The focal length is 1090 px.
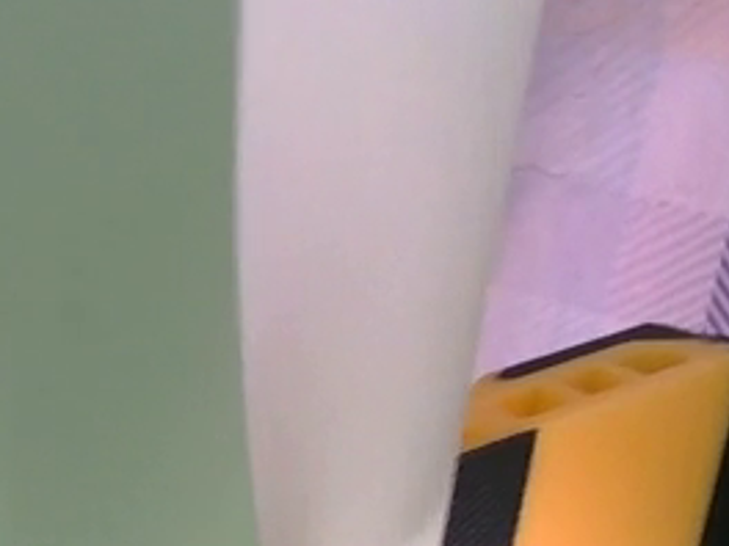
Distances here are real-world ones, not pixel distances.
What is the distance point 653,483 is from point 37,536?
93mm

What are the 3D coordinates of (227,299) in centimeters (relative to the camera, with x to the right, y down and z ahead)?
(-1.9, 0.4, 15.1)

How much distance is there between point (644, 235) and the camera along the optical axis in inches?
15.48

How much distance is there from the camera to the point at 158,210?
131mm

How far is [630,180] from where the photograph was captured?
0.35m

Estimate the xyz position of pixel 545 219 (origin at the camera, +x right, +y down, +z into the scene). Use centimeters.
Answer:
(4.5, -1.3, 27.9)

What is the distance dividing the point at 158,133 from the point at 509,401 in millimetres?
71

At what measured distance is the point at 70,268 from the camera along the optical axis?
0.389 feet

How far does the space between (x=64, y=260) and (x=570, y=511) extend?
0.09 m

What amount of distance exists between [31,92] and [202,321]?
48mm

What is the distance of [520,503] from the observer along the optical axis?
0.16 meters

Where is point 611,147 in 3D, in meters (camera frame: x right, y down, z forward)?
(0.070, -0.035, 0.315)

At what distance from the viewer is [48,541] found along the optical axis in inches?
5.03

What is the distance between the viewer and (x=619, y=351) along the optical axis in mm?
181

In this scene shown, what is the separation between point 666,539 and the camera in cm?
17.1

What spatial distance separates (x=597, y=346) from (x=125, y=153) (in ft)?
0.31

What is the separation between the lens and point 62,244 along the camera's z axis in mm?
116
